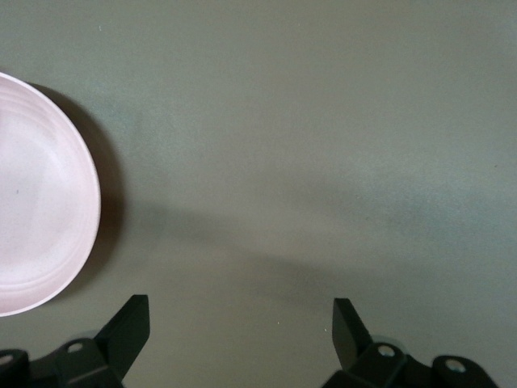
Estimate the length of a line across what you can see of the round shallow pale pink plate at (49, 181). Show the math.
True size ≈ 15.7 cm
Edges: (50, 100), (50, 298)
Size in pixels = 298 − 100 = 198 px
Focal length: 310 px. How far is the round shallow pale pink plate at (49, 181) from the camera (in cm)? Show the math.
Distance = focal length × true size / size in pixels = 310 × 15.7 / 198 = 24.6 cm
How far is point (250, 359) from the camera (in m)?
0.288
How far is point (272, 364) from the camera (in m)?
0.288
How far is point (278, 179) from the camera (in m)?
0.269
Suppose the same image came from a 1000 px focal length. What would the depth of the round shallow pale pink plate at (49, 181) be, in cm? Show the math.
Distance = focal length × true size / size in pixels = 1000 × 15.7 / 198 = 79.3 cm
